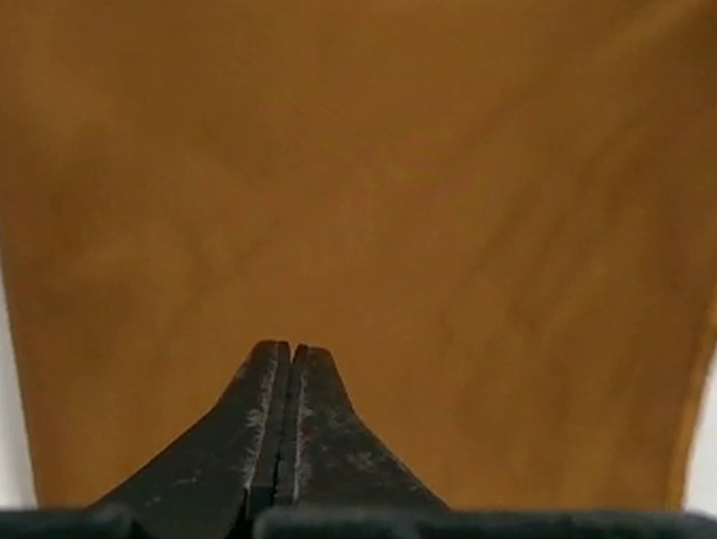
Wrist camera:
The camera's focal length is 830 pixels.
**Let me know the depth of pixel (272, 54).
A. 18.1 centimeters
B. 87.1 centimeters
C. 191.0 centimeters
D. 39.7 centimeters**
A

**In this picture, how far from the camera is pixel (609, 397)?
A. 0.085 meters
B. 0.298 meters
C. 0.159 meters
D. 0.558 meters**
B

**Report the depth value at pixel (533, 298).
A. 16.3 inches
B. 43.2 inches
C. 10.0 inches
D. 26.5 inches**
C

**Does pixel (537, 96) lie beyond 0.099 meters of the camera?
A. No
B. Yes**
B

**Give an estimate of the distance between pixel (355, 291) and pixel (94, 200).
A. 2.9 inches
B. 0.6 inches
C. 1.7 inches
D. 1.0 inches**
A

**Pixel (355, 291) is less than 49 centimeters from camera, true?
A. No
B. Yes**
B

